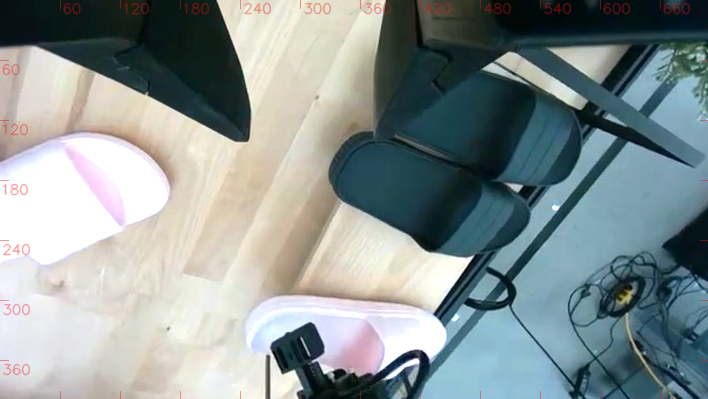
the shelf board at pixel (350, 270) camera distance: 442 mm
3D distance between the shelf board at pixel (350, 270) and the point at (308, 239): 65 mm
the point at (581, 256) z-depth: 1901 mm
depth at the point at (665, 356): 2342 mm
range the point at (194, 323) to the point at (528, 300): 1882 mm
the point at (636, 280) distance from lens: 2107 mm
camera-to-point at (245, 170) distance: 401 mm
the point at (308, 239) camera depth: 463 mm
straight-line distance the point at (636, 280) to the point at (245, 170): 2455 mm
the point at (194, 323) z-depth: 492 mm
